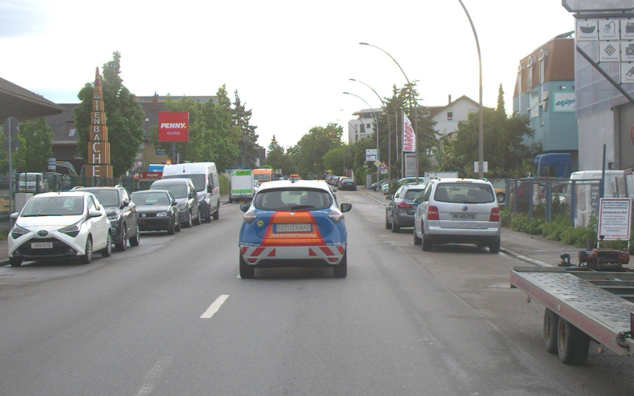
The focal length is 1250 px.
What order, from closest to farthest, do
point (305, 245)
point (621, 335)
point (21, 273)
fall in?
point (621, 335) → point (305, 245) → point (21, 273)

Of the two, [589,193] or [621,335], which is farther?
[589,193]

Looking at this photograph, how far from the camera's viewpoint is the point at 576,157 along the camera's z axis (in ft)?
256

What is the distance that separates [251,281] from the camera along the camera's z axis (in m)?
19.1

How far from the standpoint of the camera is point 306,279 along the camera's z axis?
63.1ft

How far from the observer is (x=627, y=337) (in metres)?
8.71

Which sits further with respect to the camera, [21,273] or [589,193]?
[589,193]

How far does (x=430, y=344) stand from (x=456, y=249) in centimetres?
1679

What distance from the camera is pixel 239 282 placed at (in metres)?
19.0

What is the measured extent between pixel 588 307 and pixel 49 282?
12066 millimetres

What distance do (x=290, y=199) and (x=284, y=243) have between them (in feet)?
2.17

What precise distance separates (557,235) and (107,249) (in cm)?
1240

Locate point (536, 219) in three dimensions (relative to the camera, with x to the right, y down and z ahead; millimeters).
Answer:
(6392, 617, 36412)

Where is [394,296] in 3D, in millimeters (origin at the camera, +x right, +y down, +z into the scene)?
(1058, 1335, 17046)

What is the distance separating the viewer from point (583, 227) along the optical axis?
30.1 metres

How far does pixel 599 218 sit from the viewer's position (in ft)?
95.0

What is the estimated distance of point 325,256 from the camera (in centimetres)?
1877

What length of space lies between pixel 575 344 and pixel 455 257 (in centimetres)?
1503

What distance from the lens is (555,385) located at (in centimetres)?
971

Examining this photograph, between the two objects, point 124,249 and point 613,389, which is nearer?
point 613,389

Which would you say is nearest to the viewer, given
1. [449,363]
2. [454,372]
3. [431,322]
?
[454,372]

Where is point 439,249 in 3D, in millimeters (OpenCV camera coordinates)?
(2721, 1130, 27810)

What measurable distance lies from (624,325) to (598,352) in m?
1.29
